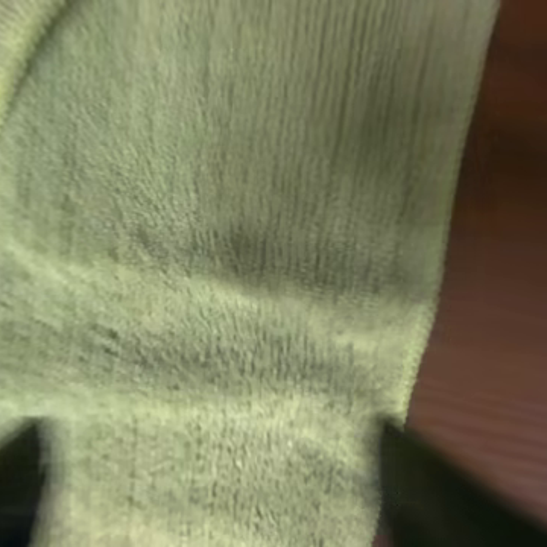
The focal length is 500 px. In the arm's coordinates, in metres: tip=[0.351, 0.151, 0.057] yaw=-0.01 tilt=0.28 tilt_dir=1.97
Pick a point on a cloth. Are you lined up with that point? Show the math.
Cloth: at (88, 205)
Spot straight below the gripper: (228, 342)
Offset right in the picture: about -0.045 m
Offset up in the picture: about 0.045 m
Picture right, in the arm's axes = (cos(yaw), sin(yaw)) = (cos(-0.01), sin(-0.01)) = (1.000, -0.010)
Picture up, in the arm's axes = (-sin(yaw), cos(yaw)) = (0.010, 1.000)
Move = offset right * picture right + offset up * picture up = -0.045 * (1.000, -0.010) + 0.045 * (0.010, 1.000) = (-0.045, 0.045) m
Goal = tip + move = (0.351, 0.151) + (-0.045, 0.045) = (0.306, 0.196) m
Distance to move = sqrt((-0.045)^2 + 0.045^2) = 0.064 m
Lined up (within 0.02 m)? 0.064 >= 0.02, so no
